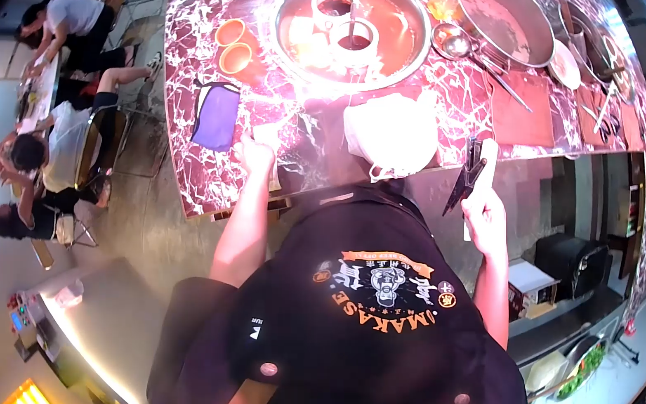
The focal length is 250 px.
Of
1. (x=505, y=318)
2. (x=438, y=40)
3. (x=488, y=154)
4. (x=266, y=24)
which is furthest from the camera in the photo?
(x=266, y=24)

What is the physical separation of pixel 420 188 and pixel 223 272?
116.5 cm

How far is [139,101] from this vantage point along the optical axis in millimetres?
1407

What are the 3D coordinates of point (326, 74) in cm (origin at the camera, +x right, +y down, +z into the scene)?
(0.9, -36.2, 65.9)

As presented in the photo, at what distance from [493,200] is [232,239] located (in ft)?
1.46

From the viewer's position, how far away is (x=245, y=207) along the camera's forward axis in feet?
1.56

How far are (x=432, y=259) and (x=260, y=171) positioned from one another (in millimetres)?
381

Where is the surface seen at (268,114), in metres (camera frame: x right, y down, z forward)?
(-0.142, -0.231, 0.628)

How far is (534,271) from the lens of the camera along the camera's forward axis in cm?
112.6

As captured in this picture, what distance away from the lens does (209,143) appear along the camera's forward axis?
2.074ft

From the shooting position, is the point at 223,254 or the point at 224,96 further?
the point at 224,96

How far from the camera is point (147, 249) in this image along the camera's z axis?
148.2 cm

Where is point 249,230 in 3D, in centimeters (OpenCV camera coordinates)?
(-13.3, 5.0, 44.4)

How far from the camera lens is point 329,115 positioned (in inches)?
24.12

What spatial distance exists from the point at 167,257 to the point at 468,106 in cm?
184.5

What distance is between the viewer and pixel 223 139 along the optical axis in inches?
24.50

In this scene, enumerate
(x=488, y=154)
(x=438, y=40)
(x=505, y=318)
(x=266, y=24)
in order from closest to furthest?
1. (x=488, y=154)
2. (x=505, y=318)
3. (x=438, y=40)
4. (x=266, y=24)

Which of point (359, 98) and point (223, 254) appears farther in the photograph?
point (359, 98)

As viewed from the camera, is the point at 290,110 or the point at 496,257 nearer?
the point at 496,257

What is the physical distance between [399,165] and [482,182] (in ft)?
0.51

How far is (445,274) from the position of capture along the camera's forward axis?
0.923 feet

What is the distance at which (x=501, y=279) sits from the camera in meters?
0.34

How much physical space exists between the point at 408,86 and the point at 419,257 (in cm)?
45.9
